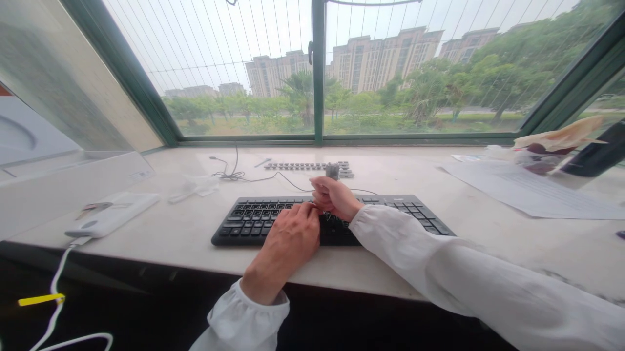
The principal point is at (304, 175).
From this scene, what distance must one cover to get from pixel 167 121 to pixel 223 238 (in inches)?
42.02

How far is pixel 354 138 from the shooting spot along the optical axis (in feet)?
2.614

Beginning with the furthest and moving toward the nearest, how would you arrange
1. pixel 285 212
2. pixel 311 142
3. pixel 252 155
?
pixel 311 142, pixel 252 155, pixel 285 212

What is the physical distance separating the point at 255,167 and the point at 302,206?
0.399 meters

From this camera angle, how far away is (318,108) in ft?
2.198

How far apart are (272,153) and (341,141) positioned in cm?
37.5

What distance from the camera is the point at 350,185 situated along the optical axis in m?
0.446

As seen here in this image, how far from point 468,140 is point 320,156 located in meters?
0.752

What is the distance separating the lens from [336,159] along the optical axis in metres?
0.632

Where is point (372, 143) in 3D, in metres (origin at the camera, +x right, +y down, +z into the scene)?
(0.361, -0.223, 0.804)

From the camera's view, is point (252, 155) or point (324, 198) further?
point (252, 155)

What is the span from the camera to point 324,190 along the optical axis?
27.1 centimetres

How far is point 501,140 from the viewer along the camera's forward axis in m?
0.747

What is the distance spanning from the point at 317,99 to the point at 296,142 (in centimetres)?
32.7

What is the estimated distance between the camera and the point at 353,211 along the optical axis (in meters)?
0.241

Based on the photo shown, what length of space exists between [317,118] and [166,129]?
908mm

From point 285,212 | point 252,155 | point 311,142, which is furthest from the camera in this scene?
point 311,142

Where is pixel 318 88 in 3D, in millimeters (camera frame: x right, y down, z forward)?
(59, -475, 629)

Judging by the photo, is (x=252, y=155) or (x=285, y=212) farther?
(x=252, y=155)

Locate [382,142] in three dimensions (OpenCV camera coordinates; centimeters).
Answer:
(41.4, -22.6, 80.2)

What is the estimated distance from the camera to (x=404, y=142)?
78.6cm

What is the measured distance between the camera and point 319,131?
0.750 m
